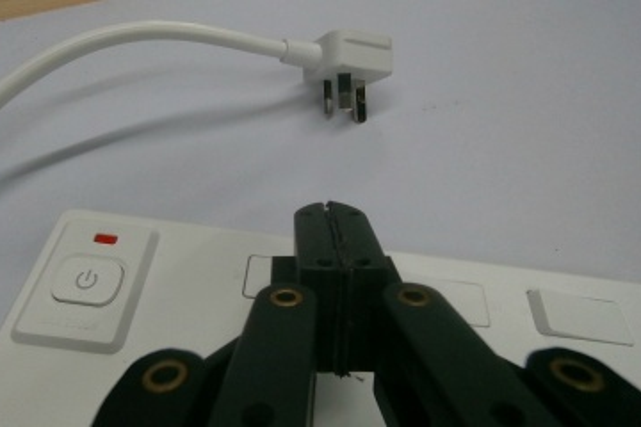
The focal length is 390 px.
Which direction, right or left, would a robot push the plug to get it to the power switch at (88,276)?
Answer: Left.
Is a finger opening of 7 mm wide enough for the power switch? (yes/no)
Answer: No.
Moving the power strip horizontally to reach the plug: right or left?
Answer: Right.
